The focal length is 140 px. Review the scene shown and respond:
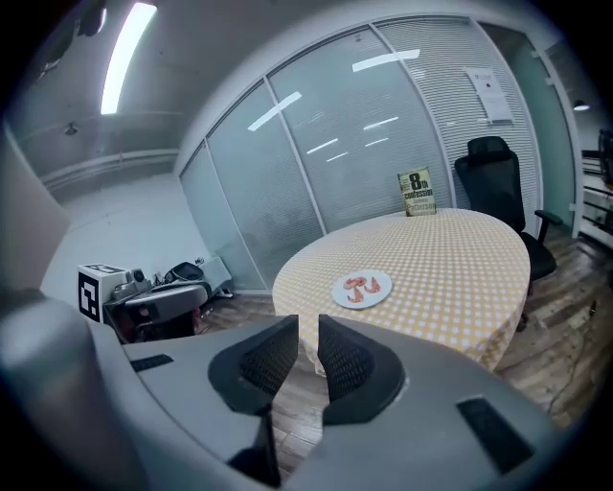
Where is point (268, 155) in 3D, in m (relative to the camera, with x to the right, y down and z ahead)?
(-0.368, -0.839, 1.226)

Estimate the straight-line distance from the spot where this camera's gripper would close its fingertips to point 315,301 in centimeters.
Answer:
29.3

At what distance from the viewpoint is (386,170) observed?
0.923 m

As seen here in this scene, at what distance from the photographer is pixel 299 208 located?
1.313 metres

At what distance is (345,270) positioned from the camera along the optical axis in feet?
1.551

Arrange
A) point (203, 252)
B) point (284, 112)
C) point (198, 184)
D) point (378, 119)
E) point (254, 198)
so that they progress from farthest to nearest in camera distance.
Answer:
point (203, 252), point (198, 184), point (254, 198), point (284, 112), point (378, 119)

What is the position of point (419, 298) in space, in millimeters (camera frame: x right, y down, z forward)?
(229, 112, 244)

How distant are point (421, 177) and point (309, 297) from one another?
2.571 ft

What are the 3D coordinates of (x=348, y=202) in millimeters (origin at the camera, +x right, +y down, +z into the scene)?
(331, -338, 1132)

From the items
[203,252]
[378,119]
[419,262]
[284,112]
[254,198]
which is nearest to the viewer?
[419,262]

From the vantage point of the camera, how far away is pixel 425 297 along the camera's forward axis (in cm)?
23.8

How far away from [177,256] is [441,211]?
10.232 feet

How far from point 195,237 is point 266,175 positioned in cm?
181.2

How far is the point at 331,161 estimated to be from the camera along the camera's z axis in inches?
41.55

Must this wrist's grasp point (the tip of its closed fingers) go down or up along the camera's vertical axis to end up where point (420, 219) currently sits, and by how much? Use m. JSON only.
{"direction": "up", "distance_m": 0.183}

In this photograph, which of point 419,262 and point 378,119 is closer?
point 419,262

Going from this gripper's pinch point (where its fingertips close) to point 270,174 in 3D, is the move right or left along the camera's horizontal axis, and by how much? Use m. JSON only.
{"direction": "left", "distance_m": 0.347}

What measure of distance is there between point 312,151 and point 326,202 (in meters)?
0.443

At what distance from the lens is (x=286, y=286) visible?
520mm

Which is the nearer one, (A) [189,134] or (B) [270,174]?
(B) [270,174]

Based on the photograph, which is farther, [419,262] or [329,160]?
[329,160]

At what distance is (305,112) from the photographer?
0.961 m

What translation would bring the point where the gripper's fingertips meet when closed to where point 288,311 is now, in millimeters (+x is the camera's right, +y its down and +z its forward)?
(-44, 131, 269)

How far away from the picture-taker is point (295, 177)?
3.992ft

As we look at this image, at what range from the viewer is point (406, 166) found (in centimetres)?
85.3

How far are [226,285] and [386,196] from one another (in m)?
2.732

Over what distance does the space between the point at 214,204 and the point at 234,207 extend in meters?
0.433
